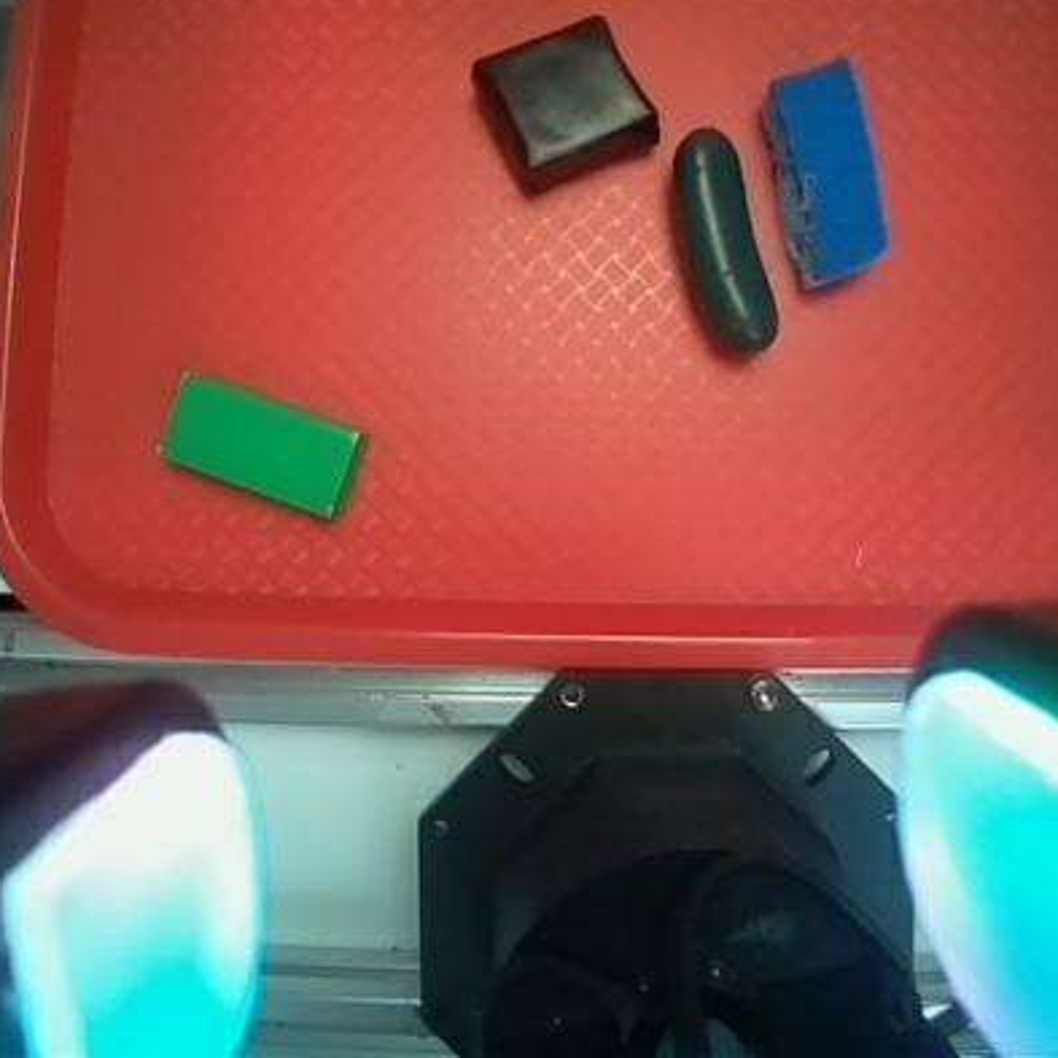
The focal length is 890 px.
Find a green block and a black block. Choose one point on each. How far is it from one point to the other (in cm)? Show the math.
Green block: at (259, 442), depth: about 27.8 cm
Black block: at (563, 103), depth: about 27.6 cm
Gap in the image plane: about 14.3 cm
Depth gap = 27.8 - 27.6 = 0.2 cm
Distance = sqrt(gap in the image plane^2 + depth gap^2) = sqrt(14.3^2 + 0.2^2) = 14.3 cm
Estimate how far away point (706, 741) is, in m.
0.264
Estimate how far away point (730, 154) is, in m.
0.283
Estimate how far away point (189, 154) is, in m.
0.297
